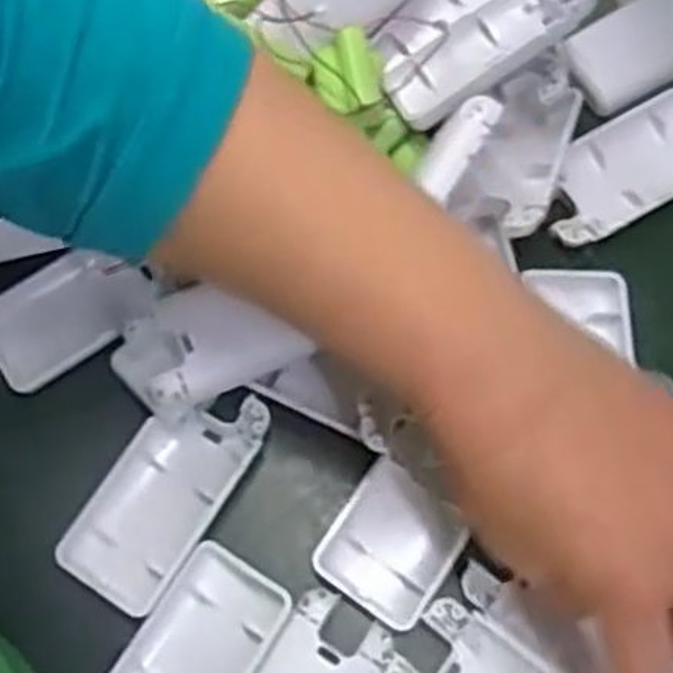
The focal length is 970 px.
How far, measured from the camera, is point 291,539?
0.403m

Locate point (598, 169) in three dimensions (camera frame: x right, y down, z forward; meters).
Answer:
(0.121, -0.077, 0.448)

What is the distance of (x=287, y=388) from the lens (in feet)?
1.353

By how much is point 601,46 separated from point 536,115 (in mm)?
49

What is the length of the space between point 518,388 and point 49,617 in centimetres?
20.6

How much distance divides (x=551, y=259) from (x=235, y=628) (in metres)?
0.203

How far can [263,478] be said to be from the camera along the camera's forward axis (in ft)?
1.340

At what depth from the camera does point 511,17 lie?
17.05 inches

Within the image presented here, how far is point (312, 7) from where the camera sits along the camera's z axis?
1.376 feet

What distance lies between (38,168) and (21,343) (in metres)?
0.151

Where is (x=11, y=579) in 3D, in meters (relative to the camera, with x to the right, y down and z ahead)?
(-0.127, 0.095, 0.385)

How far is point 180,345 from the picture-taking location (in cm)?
39.0

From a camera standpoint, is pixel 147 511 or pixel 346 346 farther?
pixel 147 511

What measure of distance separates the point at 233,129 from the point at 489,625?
0.704ft

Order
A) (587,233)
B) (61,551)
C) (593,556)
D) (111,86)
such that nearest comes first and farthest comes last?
1. (111,86)
2. (593,556)
3. (61,551)
4. (587,233)

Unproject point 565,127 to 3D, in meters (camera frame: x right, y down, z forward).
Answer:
(0.105, -0.096, 0.444)

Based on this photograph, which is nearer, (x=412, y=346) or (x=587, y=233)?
(x=412, y=346)

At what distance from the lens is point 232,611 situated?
0.390m

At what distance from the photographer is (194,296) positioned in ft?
1.308

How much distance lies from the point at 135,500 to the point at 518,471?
0.173 metres

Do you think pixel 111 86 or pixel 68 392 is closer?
pixel 111 86

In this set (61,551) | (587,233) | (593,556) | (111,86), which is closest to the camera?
(111,86)

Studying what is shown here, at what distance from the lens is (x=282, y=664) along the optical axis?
0.373m
